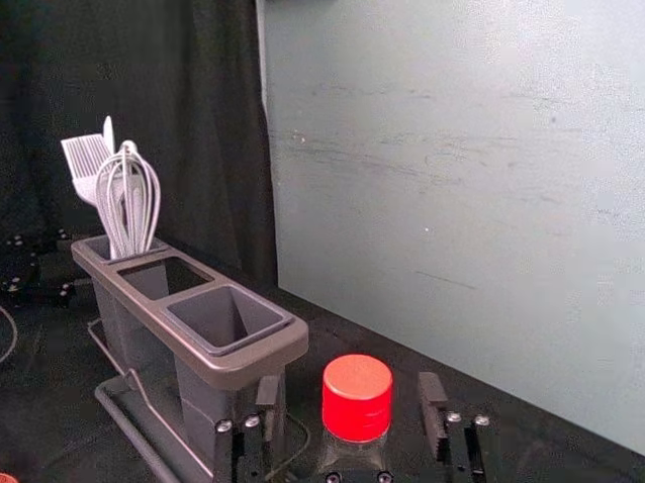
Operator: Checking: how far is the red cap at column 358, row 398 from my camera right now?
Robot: 15.3 cm
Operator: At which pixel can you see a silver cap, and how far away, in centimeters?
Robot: I can't spot any silver cap.
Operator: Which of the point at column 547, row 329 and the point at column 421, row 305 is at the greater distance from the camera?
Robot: the point at column 421, row 305
